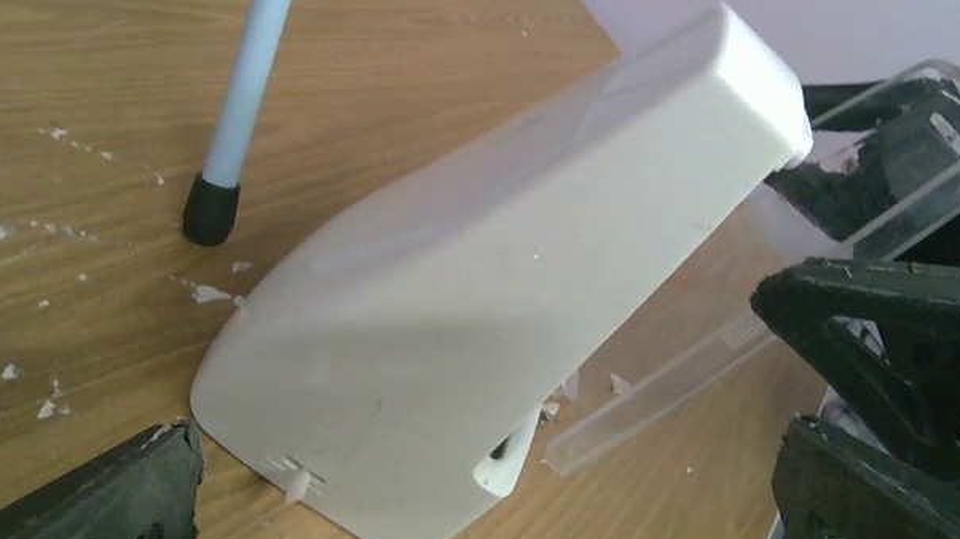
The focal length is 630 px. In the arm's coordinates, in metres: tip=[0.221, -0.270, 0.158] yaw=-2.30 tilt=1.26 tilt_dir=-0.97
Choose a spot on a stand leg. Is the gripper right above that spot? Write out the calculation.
Stand leg: pixel (208, 217)
Where the gripper would land: below the image
Error right in the image ≈ -0.040 m
Error up in the image ≈ 0.128 m
Image right, in the arm's axes = (cos(yaw), sin(yaw)) = (cos(-2.30), sin(-2.30)) = (-0.666, -0.746)
Image up, in the arm's axes = (-sin(yaw), cos(yaw)) = (0.746, -0.666)
Move = error right × image right + error up × image up = -0.040 × (-0.666, -0.746) + 0.128 × (0.746, -0.666) = (0.122, -0.055) m
New position = tip + move = (0.221, -0.270) + (0.122, -0.055) = (0.343, -0.325) m
Length of the move = √(0.122² + (-0.055)²) = 0.134 m
Lined up (within 0.02 m)? 0.134 ≥ 0.02, so no
